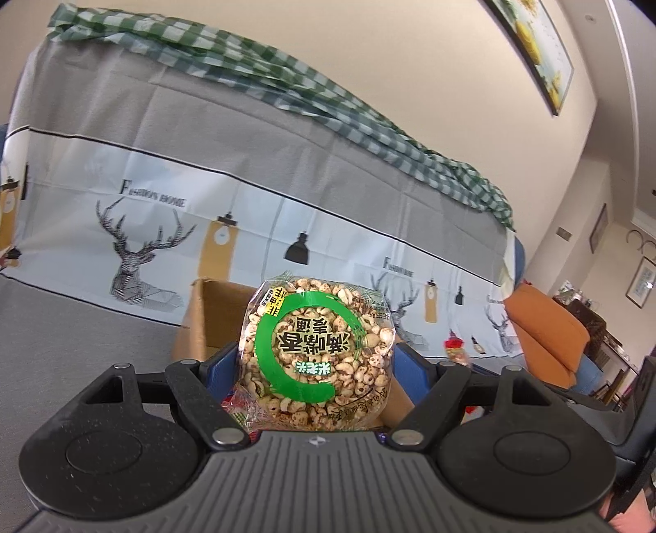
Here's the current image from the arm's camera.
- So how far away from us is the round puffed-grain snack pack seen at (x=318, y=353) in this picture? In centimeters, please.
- ~13.3 centimeters
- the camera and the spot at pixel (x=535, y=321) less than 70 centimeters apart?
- nope
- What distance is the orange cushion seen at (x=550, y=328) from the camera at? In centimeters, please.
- ~104.0 centimeters
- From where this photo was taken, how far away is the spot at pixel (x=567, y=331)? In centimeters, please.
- ~101.0 centimeters
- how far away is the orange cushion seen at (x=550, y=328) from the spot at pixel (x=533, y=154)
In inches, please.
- ~33.7 inches
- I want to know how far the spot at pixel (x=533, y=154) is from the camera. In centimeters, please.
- ~117.4 centimeters
